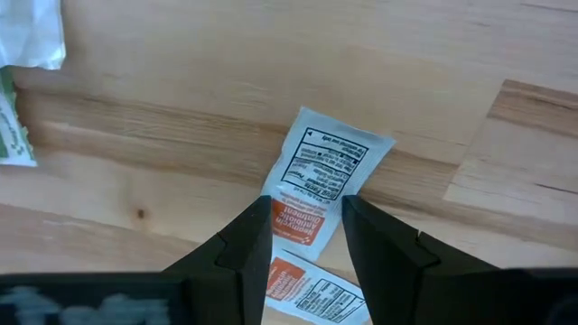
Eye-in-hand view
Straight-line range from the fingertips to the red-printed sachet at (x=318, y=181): 1.4 cm.
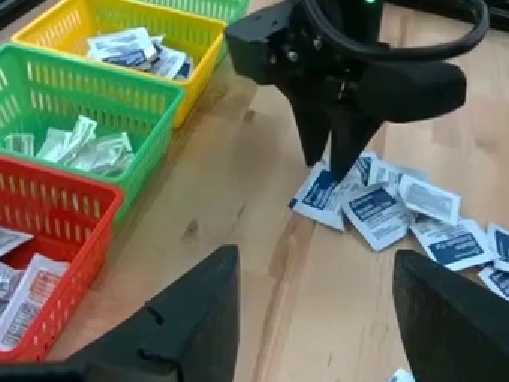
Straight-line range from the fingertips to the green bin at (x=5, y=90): 36.1 cm.
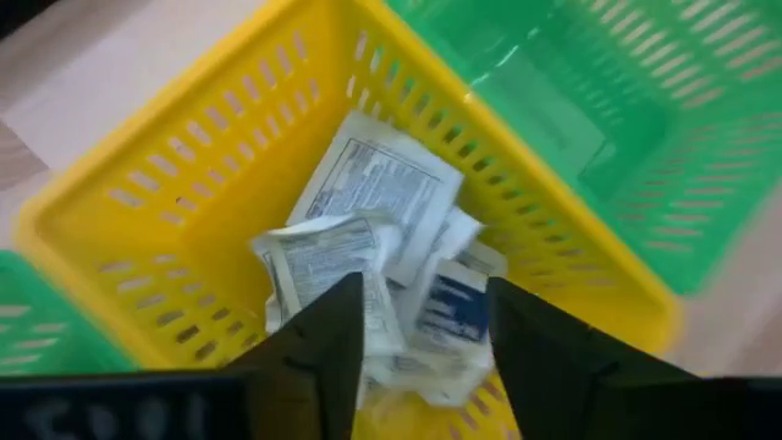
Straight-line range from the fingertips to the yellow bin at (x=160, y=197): 9.3 cm.
